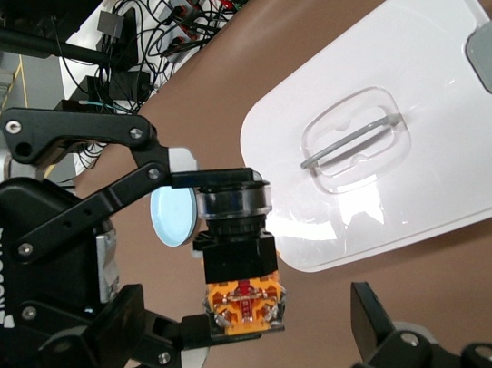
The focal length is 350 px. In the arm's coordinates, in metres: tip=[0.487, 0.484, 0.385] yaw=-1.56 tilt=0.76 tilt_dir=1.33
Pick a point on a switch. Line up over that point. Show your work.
Switch: pixel (241, 260)
Going straight down, the gripper lands at: (420, 231)
Error right in the image: about -0.016 m
Error up in the image: about 0.009 m (measured in the arm's xy plane; from this camera angle, the point appears below the landing spot)
Image right, in the arm's axes = (cos(yaw), sin(yaw)) = (cos(-1.56), sin(-1.56)) = (0.011, -1.000)
Image up, in the arm's axes = (-sin(yaw), cos(yaw)) = (1.000, 0.011)
Move = error right * image right + error up * image up = -0.016 * (0.011, -1.000) + 0.009 * (1.000, 0.011) = (0.009, 0.016) m
New position = tip + move = (0.487, 0.484) + (0.009, 0.016) = (0.496, 0.500) m
Distance to move = sqrt(0.009^2 + 0.016^2) = 0.018 m
Lined up already (within 0.02 m)? 0.018 < 0.02, so yes
